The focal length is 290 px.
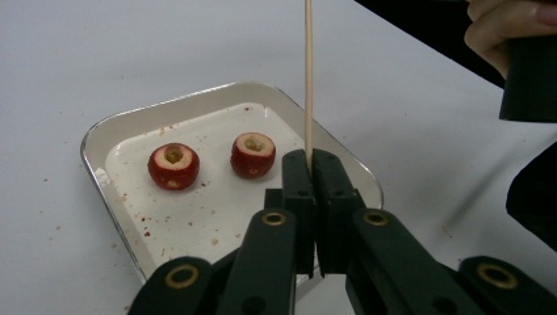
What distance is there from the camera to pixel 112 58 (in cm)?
25.3

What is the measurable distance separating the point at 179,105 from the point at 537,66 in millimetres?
201

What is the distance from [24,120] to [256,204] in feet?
0.544

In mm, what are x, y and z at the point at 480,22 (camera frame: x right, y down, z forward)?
(90, -60, 126)

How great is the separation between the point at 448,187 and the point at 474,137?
0.317ft

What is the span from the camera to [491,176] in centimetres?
25.4

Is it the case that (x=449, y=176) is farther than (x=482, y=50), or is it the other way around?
(x=449, y=176)

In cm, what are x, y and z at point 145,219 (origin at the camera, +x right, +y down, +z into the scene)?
(-7.4, 3.5, 15.8)

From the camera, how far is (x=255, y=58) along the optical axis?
30.5 cm

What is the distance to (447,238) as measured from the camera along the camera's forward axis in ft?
0.649

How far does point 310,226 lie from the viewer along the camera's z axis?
7.3 cm

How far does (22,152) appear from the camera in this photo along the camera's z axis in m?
0.173

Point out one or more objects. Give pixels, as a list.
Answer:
- thin wooden skewer (309, 72)

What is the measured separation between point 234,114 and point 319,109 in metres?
0.084

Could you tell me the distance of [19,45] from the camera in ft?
0.782

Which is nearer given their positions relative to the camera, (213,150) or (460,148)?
(213,150)

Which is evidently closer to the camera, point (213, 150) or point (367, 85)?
point (213, 150)

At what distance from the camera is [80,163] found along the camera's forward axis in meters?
0.177
